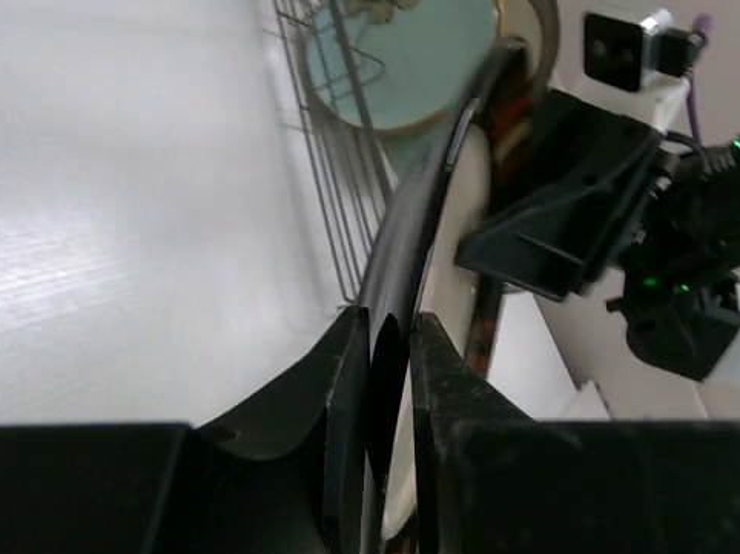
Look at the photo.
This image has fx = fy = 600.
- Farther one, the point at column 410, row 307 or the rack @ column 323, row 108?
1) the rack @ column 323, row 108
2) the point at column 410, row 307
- 1) the rack @ column 323, row 108
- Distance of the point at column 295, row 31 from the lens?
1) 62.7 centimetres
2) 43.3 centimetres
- 1) 62.7 centimetres
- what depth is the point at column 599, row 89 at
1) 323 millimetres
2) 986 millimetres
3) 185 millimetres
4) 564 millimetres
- 1) 323 millimetres
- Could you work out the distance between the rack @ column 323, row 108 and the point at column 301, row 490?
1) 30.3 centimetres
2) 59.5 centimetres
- 2) 59.5 centimetres
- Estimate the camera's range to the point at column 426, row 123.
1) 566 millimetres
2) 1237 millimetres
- 1) 566 millimetres
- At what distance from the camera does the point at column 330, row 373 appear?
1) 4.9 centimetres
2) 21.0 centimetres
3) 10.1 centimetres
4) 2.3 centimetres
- 3) 10.1 centimetres
